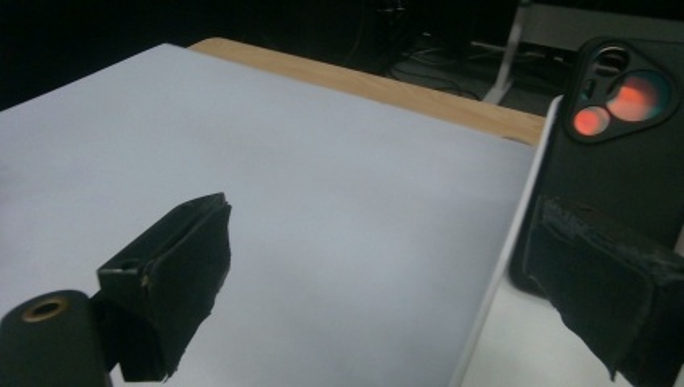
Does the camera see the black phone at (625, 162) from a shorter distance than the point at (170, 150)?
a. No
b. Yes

b

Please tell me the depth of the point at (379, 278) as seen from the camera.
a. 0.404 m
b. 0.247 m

b

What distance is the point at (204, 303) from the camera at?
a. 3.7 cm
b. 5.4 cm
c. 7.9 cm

c

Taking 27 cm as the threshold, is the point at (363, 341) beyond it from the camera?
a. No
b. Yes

a

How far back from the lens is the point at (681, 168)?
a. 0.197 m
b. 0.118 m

a

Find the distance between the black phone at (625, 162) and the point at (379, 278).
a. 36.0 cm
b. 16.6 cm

b

